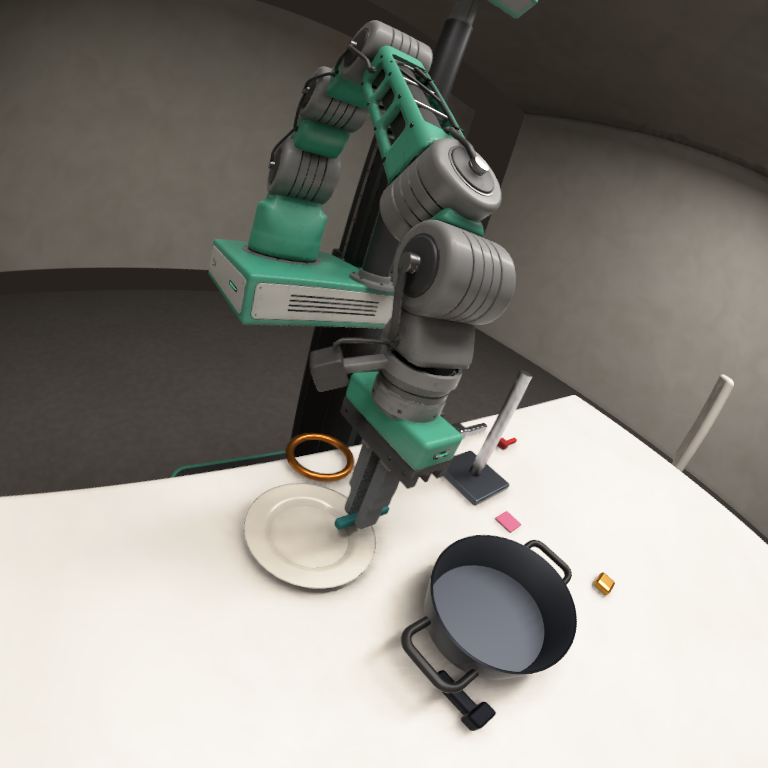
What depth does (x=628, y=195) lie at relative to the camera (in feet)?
10.563

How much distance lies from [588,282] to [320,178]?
4.273 meters

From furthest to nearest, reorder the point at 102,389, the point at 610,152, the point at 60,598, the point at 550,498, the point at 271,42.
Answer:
1. the point at 610,152
2. the point at 271,42
3. the point at 102,389
4. the point at 550,498
5. the point at 60,598

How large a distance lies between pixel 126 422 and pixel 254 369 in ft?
3.119

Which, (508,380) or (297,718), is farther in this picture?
(508,380)

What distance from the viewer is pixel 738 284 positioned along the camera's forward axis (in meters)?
2.383

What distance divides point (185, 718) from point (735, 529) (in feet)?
4.201

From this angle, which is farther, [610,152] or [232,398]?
[610,152]

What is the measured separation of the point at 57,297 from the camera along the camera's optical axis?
7.198 ft

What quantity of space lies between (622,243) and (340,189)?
3704 mm

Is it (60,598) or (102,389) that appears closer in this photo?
(60,598)

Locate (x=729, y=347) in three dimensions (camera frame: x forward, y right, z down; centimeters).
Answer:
(255.3, 364.4, -38.5)

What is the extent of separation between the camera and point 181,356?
6.834 ft

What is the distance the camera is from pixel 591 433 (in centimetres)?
90.6

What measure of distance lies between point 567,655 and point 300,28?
5347mm

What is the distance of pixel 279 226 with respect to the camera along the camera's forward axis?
1.901 ft

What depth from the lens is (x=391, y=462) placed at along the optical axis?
11.82 inches

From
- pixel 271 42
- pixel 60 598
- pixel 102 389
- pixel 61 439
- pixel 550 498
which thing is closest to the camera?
pixel 60 598

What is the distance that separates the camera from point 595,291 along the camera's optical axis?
12.356 feet

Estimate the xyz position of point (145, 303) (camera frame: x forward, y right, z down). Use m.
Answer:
(2.613, -2.073, -0.700)

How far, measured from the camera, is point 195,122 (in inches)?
113.29

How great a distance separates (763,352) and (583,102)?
3479 mm

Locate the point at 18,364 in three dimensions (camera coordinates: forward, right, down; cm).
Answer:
(136.5, -218.9, -11.7)
